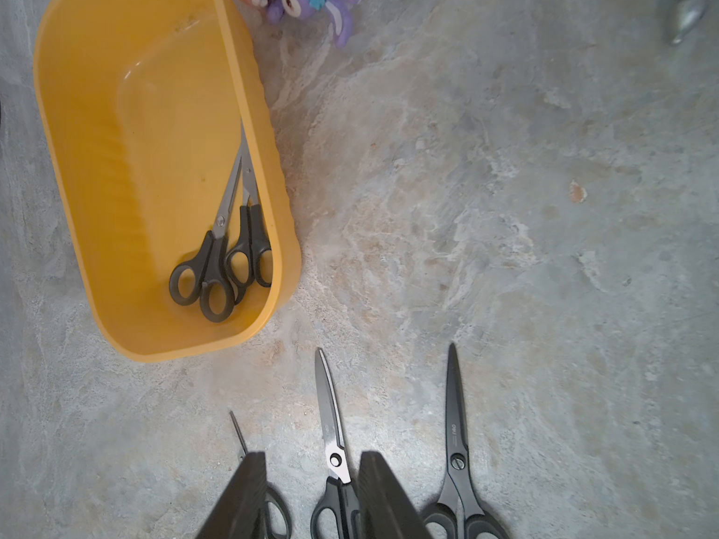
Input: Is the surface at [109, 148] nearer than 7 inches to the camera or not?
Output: no
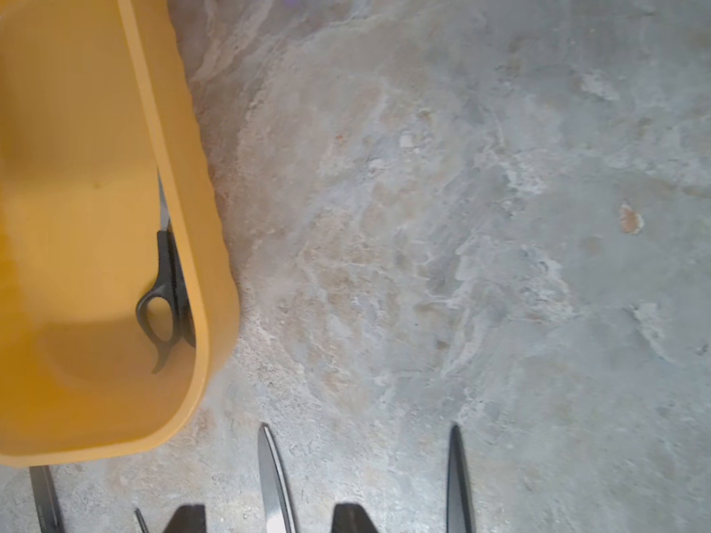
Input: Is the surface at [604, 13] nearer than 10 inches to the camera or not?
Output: yes
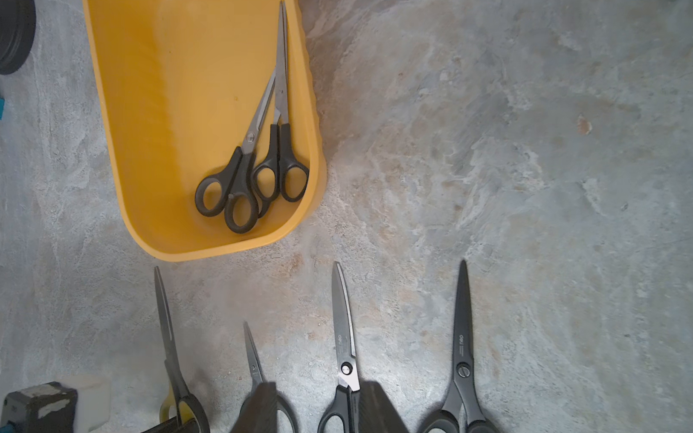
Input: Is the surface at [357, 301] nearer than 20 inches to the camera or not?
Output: yes
